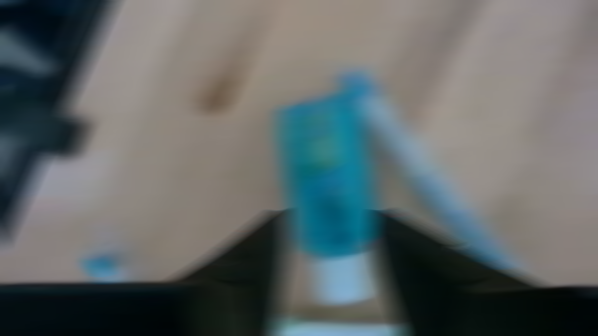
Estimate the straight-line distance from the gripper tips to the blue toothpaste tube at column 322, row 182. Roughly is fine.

4cm

